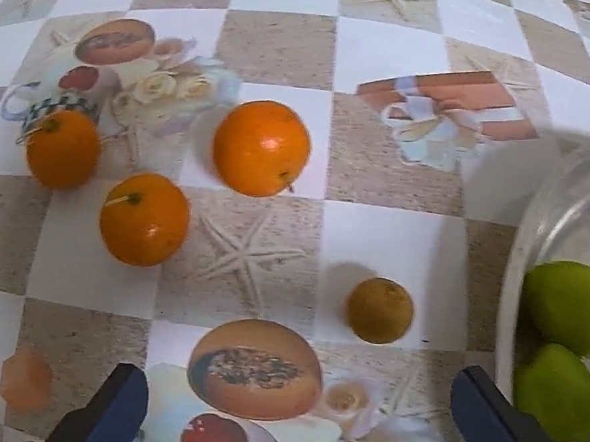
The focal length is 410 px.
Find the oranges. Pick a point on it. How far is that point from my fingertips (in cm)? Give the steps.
Where the fingertips would meet: pixel (294, 358), depth ≈ 13.1 cm
Oranges: pixel (260, 147), depth ≈ 14.8 cm
Ahead = object depth - fingertip depth = 14.8 - 13.1 = 1.7 cm
Right of the fingertips ≈ -1.3 cm
Down from the fingertips ≈ -7.3 cm
Total distance = sqrt(ahead^2 + right^2 + down^2) = sqrt(1.7^2 + (-1.3)^2 + (-7.3)^2) = 7.6 cm
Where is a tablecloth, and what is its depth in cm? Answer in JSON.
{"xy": [276, 50], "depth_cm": 20.3}
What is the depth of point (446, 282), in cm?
16.9
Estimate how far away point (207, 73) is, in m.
0.196
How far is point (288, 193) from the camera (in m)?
0.178
